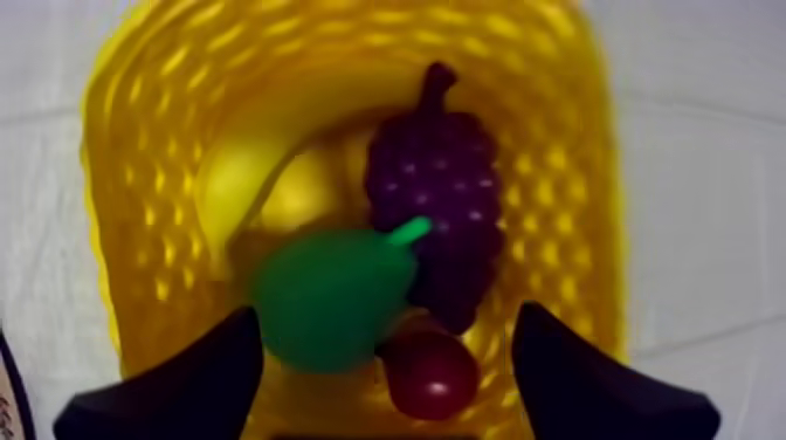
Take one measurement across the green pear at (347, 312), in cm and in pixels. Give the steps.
Actual size ≈ 5.7 cm
Edges: (336, 231), (355, 365)
Apparent size = sqrt((355 - 336)^2 + (365 - 231)^2) = 135 px
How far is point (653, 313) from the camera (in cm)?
27.0
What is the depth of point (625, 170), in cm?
26.1
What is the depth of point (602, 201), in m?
0.16
